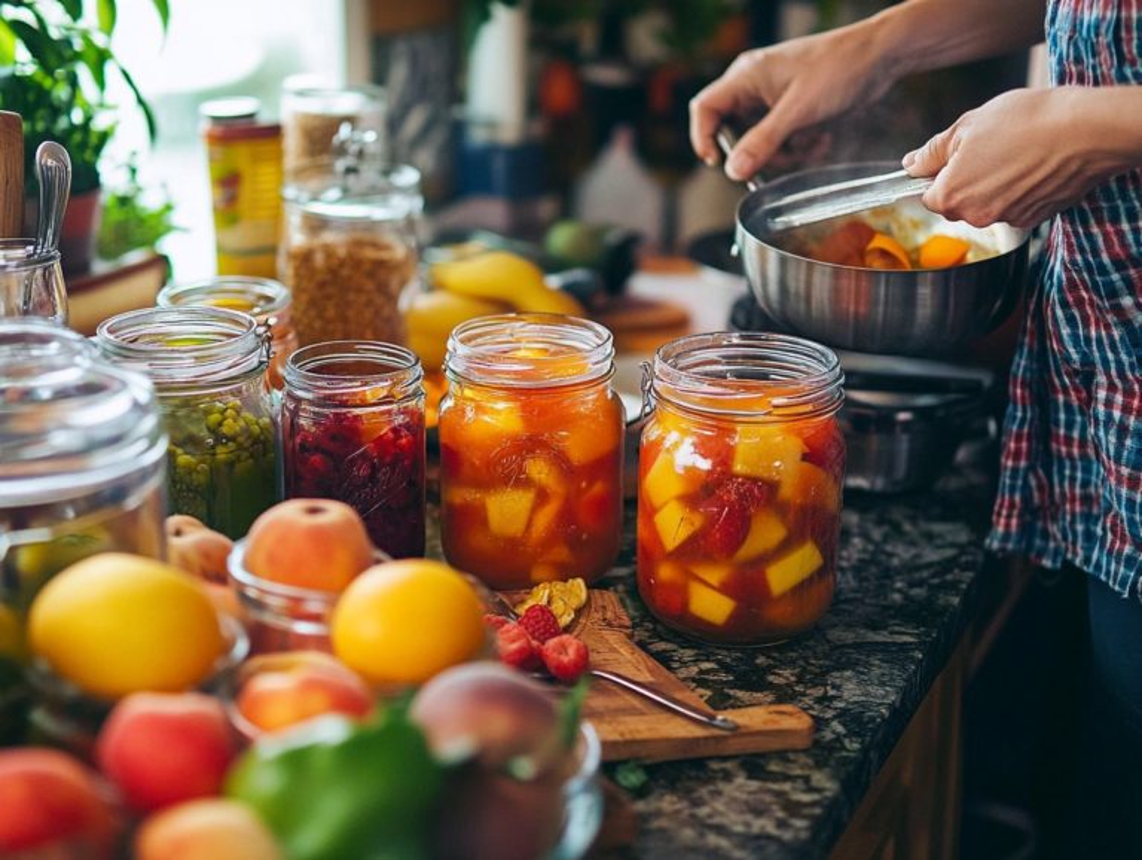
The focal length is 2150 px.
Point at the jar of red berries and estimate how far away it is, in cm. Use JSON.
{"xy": [359, 436], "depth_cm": 110.6}
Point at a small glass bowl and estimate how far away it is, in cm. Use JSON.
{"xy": [91, 710], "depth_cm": 85.4}
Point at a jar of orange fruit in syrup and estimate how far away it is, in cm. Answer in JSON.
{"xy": [739, 487], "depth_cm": 106.4}
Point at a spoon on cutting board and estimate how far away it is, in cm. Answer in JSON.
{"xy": [634, 685], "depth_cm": 103.5}
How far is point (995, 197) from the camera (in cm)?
105.8
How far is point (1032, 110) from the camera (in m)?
1.033
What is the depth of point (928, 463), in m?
1.297
